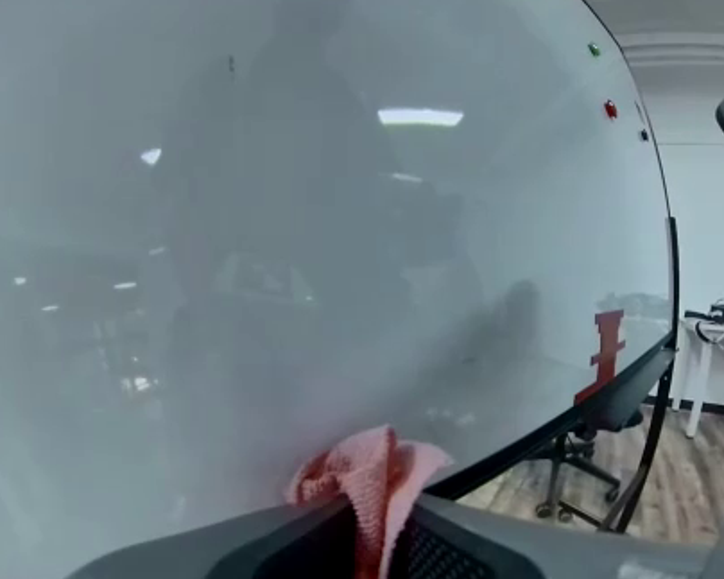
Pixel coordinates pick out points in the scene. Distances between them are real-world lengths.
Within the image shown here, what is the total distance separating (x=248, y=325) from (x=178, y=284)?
0.099 ft

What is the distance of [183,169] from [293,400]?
4.00 inches

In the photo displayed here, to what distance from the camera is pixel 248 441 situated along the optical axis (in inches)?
3.64

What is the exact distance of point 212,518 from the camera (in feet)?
0.264

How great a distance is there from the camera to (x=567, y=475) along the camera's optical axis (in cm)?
95.8

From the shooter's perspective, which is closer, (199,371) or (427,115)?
(199,371)

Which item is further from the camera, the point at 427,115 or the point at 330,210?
the point at 427,115

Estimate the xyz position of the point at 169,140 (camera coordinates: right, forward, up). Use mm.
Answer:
(-73, 91, 62)

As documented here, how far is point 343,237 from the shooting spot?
11.7cm

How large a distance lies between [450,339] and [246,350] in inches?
3.97

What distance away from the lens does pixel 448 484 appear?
0.131m

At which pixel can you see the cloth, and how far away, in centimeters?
[364,493], 8.0 centimeters

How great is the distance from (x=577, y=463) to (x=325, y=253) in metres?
1.554

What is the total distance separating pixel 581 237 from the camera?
0.212m

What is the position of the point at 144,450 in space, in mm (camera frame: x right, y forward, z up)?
(-86, 75, -58)

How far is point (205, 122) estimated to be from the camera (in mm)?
97

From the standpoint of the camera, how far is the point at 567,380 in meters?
0.193

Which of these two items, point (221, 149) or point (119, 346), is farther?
point (221, 149)
